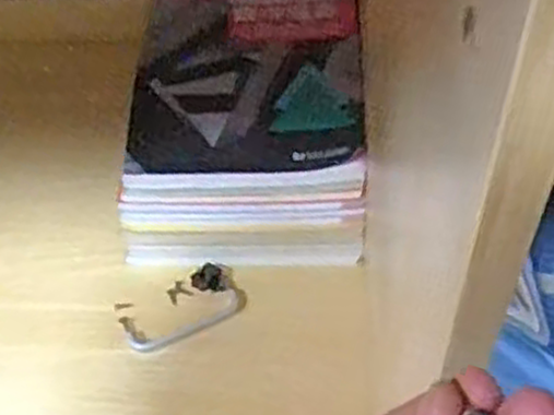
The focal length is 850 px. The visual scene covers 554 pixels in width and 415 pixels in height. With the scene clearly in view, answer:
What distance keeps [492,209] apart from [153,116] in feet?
1.827

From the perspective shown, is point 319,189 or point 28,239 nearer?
point 319,189

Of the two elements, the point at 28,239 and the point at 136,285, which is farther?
the point at 28,239

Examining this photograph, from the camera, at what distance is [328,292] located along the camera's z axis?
0.751m

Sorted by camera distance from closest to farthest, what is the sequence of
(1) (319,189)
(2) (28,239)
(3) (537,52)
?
(3) (537,52)
(1) (319,189)
(2) (28,239)

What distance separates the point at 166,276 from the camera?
77.0 centimetres

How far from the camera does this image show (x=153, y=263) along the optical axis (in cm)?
76.8

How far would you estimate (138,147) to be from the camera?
2.380 ft

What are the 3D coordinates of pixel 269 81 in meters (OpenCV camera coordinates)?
(-0.007, -0.114, 0.772)

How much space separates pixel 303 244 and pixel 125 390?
0.650 feet

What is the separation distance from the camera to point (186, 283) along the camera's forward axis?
773mm

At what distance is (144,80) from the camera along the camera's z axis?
0.770 m

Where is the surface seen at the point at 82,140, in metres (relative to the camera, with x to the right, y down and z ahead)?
(-0.209, -0.072, 0.907)

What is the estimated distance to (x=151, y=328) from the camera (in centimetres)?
76.0

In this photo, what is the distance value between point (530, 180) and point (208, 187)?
0.533 meters

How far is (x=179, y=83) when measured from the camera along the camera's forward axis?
0.768 metres

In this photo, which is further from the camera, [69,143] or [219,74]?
[69,143]

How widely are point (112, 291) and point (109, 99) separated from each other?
24.6 cm

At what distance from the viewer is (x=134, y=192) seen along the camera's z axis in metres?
0.727

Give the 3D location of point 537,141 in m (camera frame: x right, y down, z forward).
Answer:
(0.059, -0.015, 0.194)

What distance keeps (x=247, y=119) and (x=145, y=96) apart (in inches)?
3.72

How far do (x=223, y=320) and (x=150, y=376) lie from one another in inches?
3.17

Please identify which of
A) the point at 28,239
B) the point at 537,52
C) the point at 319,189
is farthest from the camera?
the point at 28,239
